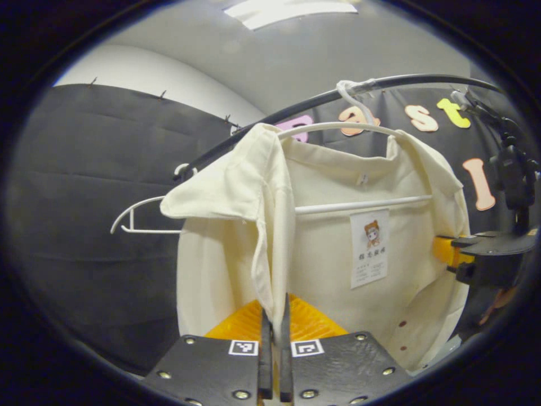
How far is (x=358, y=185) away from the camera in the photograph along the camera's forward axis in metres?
0.175

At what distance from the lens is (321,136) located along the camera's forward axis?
3.206 feet

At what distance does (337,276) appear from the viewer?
0.504 feet

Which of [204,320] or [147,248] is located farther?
[147,248]

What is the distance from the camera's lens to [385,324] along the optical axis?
0.474 ft

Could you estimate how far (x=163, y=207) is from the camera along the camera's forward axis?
0.423ft

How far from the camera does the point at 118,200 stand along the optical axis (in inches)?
23.25

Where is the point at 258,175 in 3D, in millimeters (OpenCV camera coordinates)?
(-8, -22, 121)

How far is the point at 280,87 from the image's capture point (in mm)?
1875

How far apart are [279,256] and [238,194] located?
0.173ft

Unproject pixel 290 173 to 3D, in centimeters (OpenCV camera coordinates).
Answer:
(1.8, -3.1, 16.4)

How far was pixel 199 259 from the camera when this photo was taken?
0.123 meters

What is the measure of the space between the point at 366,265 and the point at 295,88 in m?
2.464

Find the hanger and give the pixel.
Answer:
[342,125]

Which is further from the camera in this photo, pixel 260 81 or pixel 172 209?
pixel 260 81

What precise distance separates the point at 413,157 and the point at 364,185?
9.3cm

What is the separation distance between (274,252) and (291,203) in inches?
1.59

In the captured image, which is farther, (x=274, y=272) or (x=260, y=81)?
(x=260, y=81)
